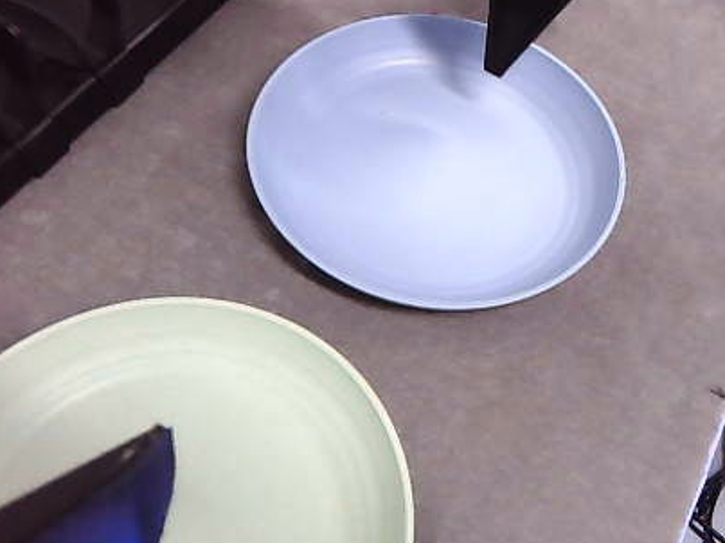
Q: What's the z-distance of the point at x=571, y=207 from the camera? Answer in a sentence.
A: From the lens, the point at x=571, y=207 is about 442 millimetres away.
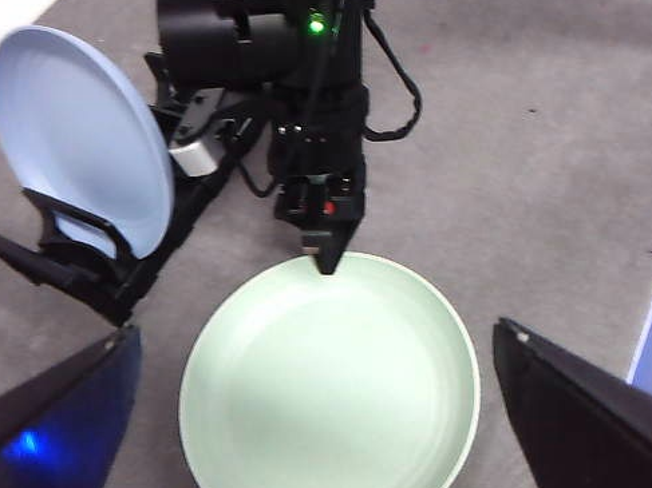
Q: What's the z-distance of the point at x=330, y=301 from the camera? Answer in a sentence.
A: From the lens, the point at x=330, y=301 is about 455 millimetres away.
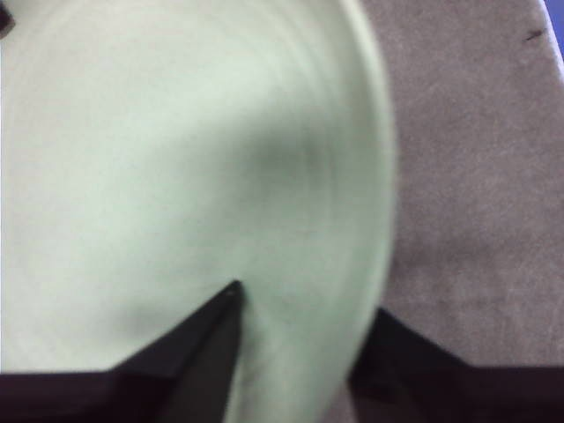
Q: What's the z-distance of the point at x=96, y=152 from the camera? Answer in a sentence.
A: From the lens, the point at x=96, y=152 is about 153 millimetres away.
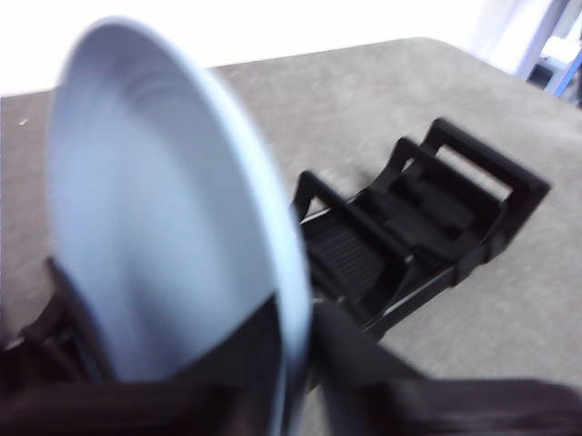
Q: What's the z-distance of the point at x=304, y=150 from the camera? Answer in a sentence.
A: From the lens, the point at x=304, y=150 is about 467 millimetres away.
